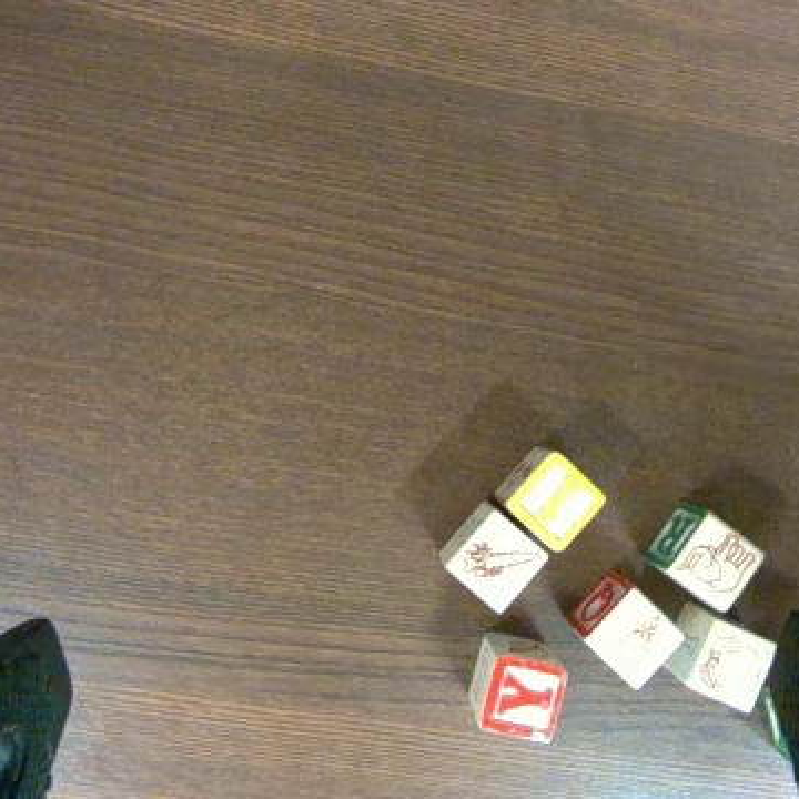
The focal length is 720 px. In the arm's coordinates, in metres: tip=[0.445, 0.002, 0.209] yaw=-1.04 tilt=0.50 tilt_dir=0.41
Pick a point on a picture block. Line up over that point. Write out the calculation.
Picture block: at (549, 498)
Going straight down, the gripper lands at: (390, 500)
Offset right in the image ≈ 0.062 m
Offset up in the image ≈ 0.003 m
Image right, in the arm's axes = (cos(yaw), sin(yaw)) = (cos(-1.04), sin(-1.04)) = (0.506, -0.862)
Image up, in the arm's axes = (-sin(yaw), cos(yaw)) = (0.862, 0.506)
Move = offset right × image right + offset up × image up = 0.062 × (0.506, -0.862) + 0.003 × (0.862, 0.506) = (0.034, -0.052) m
Goal = tip + move = (0.445, 0.002) + (0.034, -0.052) = (0.479, -0.050) m
Length of the move = √(0.034² + (-0.052)²) = 0.062 m
Lined up to begin with (within 0.02 m)? 0.062 ≥ 0.02, so no
